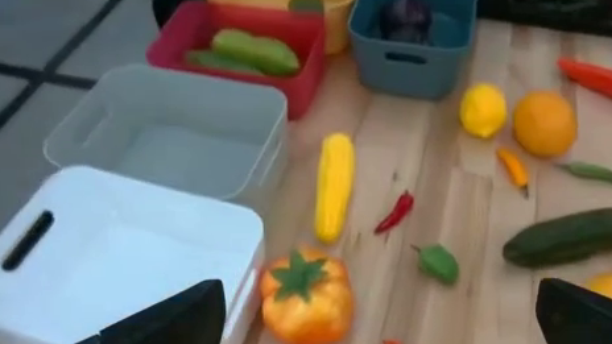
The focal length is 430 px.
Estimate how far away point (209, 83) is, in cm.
43.0
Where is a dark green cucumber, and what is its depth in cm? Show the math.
Location: (565, 240)
Edges: (568, 215), (579, 259)
Size in pixels = √((579 - 568)² + (259 - 215)²) = 45 px
True size ≈ 4.2 cm
Depth = focal length × true size / size in pixels = 430 × 4.2 / 45 = 40.1 cm
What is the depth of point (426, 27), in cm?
55.0
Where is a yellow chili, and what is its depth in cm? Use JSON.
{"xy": [517, 174], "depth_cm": 44.3}
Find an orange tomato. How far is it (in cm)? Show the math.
Location: (304, 284)
Edges: (263, 298), (352, 298)
Size in pixels = 352 - 263 = 89 px
True size ≈ 6.8 cm
Depth = focal length × true size / size in pixels = 430 × 6.8 / 89 = 32.9 cm
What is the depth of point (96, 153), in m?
0.426
